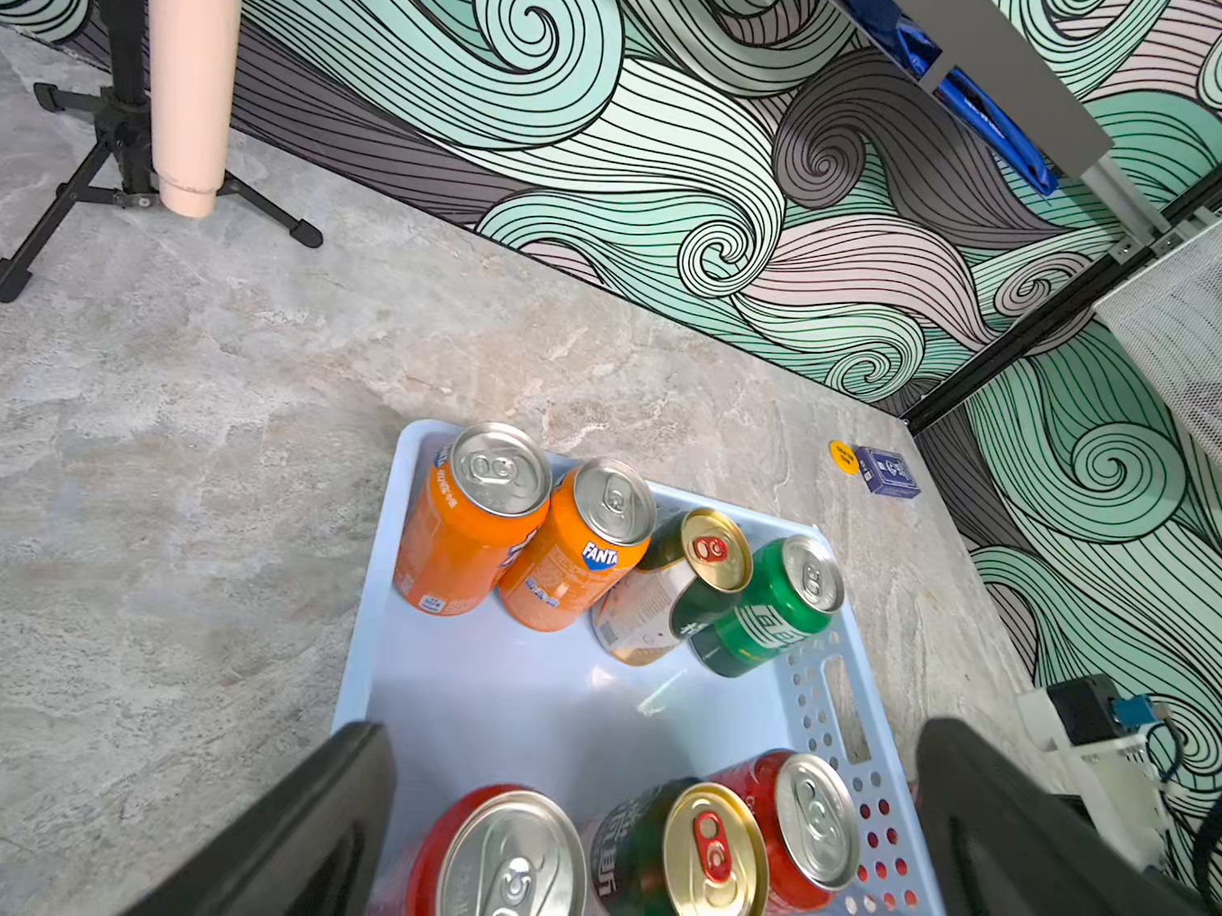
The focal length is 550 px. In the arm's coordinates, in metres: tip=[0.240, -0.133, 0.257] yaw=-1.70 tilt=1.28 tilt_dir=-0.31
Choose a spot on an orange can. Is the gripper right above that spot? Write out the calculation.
Orange can: at (584, 551)
Spot straight below the gripper: (433, 867)
Offset right in the picture ≈ 0.046 m
Offset up in the picture ≈ 0.134 m
Picture right, in the arm's axes = (cos(yaw), sin(yaw)) = (cos(-1.70), sin(-1.70)) = (-0.129, -0.992)
Picture up, in the arm's axes = (-sin(yaw), cos(yaw)) = (0.992, -0.129)
Move = offset right × picture right + offset up × picture up = 0.046 × (-0.129, -0.992) + 0.134 × (0.992, -0.129) = (0.127, -0.063) m
New position = tip + move = (0.240, -0.133) + (0.127, -0.063) = (0.367, -0.196) m
Length of the move = √(0.127² + (-0.063)²) = 0.142 m
Lined up (within 0.02 m)? 0.142 ≥ 0.02, so no
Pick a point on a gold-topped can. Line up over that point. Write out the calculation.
Gold-topped can: at (687, 581)
Spot straight below the gripper: (433, 867)
Offset right in the picture ≈ 0.112 m
Offset up in the picture ≈ 0.135 m
Picture right, in the arm's axes = (cos(yaw), sin(yaw)) = (cos(-1.70), sin(-1.70)) = (-0.129, -0.992)
Picture up, in the arm's axes = (-sin(yaw), cos(yaw)) = (0.992, -0.129)
Move = offset right × picture right + offset up × picture up = 0.112 × (-0.129, -0.992) + 0.135 × (0.992, -0.129) = (0.119, -0.129) m
New position = tip + move = (0.240, -0.133) + (0.119, -0.129) = (0.359, -0.262) m
Length of the move = √(0.119² + (-0.129)²) = 0.176 m
Lined up before the move (within 0.02 m)? 0.176 ≥ 0.02, so no
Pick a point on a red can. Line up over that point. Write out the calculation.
Red can: at (790, 788)
Spot straight below the gripper: (433, 867)
Offset right in the picture ≈ 0.165 m
Offset up in the picture ≈ 0.041 m
Picture right, in the arm's axes = (cos(yaw), sin(yaw)) = (cos(-1.70), sin(-1.70)) = (-0.129, -0.992)
Picture up, in the arm's axes = (-sin(yaw), cos(yaw)) = (0.992, -0.129)
Move = offset right × picture right + offset up × picture up = 0.165 × (-0.129, -0.992) + 0.041 × (0.992, -0.129) = (0.019, -0.169) m
New position = tip + move = (0.240, -0.133) + (0.019, -0.169) = (0.259, -0.302) m
Length of the move = √(0.019² + (-0.169)²) = 0.170 m
Lined up before the move (within 0.02 m)? 0.170 ≥ 0.02, so no
